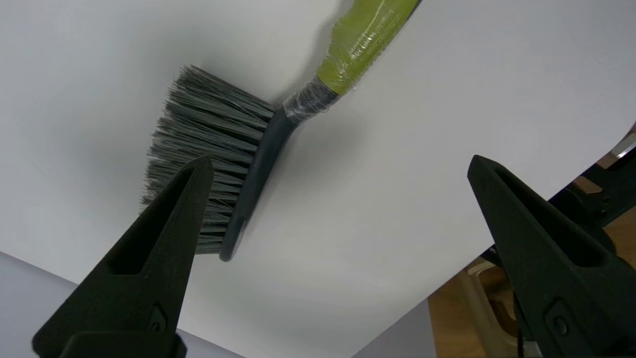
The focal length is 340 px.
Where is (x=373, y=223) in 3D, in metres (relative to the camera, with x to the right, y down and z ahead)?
(0.043, 0.034, 0.261)

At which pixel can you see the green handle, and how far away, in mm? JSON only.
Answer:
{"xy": [366, 36], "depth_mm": 167}

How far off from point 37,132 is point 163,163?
14.7cm

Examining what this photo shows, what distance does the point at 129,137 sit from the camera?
0.254 m

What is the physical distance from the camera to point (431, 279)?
0.282 m

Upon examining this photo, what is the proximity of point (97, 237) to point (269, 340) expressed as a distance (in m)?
0.202

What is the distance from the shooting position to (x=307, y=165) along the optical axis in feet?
0.797

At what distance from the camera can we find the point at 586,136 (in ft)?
0.660

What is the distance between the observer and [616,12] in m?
0.168

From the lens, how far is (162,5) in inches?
7.91

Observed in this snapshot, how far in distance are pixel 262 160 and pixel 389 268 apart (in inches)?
5.98

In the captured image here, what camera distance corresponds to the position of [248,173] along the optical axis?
20.3 centimetres

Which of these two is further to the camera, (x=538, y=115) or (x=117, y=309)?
(x=538, y=115)

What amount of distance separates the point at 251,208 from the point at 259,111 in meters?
0.062

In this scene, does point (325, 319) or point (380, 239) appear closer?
point (380, 239)

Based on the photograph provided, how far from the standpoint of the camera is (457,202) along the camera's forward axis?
0.785 feet

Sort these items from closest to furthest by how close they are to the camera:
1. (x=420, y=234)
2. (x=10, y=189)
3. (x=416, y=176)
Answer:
(x=416, y=176), (x=420, y=234), (x=10, y=189)

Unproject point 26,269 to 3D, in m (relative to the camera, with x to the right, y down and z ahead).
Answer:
(-0.306, 0.095, 0.353)

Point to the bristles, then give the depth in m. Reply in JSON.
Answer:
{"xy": [209, 140], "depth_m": 0.195}
